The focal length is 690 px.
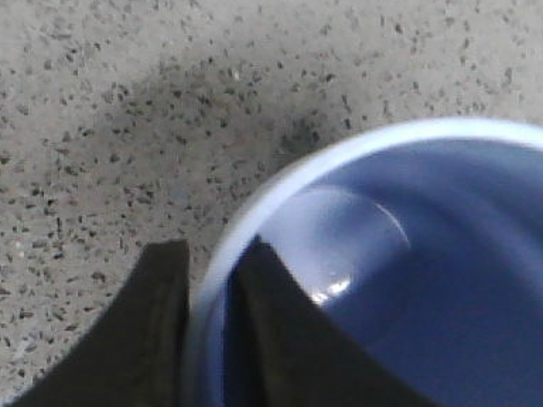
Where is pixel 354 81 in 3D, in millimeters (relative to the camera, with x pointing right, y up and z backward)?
(24, 36, -205)

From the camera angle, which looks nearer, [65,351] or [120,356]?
[120,356]

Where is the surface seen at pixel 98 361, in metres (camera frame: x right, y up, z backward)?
(-0.020, -0.018, -0.082)

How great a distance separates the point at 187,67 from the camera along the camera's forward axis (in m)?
0.194

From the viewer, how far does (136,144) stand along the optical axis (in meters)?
0.192

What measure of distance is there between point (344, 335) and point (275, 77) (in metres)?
0.122

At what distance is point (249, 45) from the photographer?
0.198 metres

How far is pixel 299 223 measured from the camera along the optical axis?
18.6cm

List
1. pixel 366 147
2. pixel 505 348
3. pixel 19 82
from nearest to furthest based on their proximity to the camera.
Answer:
pixel 366 147 < pixel 505 348 < pixel 19 82

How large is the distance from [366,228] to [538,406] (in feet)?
0.193

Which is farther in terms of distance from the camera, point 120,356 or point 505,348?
point 505,348

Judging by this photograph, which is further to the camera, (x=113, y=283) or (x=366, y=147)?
(x=113, y=283)

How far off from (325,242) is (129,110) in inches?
2.56

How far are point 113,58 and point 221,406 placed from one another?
11.0cm

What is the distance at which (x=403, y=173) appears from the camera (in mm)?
160

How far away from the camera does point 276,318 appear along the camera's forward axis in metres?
0.094

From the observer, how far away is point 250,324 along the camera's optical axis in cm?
9.5

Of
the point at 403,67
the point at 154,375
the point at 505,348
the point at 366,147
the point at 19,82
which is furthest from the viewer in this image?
the point at 403,67

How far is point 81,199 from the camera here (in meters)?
0.189

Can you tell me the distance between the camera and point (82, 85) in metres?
0.188

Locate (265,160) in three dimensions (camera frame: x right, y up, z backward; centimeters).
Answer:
(-0.2, 1.2, -20.0)

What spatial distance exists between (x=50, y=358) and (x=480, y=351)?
10.9cm

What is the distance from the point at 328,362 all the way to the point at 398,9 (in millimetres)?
149
